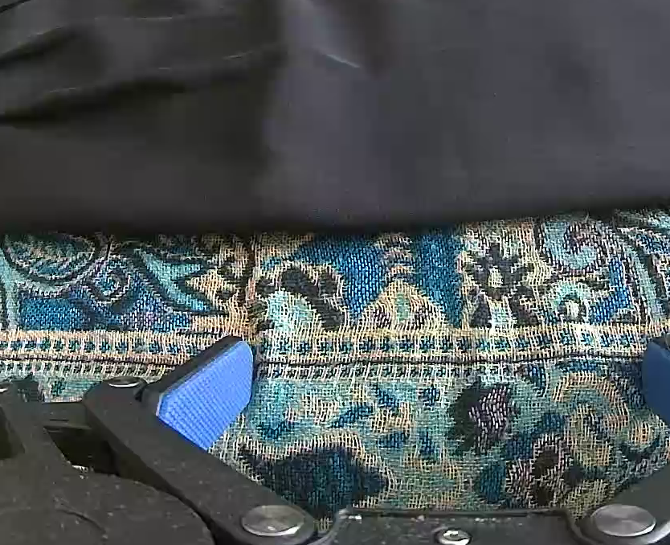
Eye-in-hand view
[request] Estimate the camera's range to the spot at pixel (x=544, y=498). (Unit: centimeters) Leave out the unit.
[reply] 13.3
[request] What's the depth of the spot at pixel (x=375, y=288) in this frame? (Unit: centimeters) Leave out the unit.
[reply] 16.4
[request] Distance between the spot at pixel (x=544, y=498) and the spot at pixel (x=108, y=79) please
(Unit: centimeters) Leave out the unit.
[reply] 20.4
[request] I need to know which is nearer the camera, the spot at pixel (x=108, y=79) or the spot at pixel (x=132, y=319).
[reply] spot at pixel (x=132, y=319)
[request] If you measured from the camera, would the spot at pixel (x=397, y=419) or the spot at pixel (x=51, y=208) be closer?
[reply] spot at pixel (x=397, y=419)
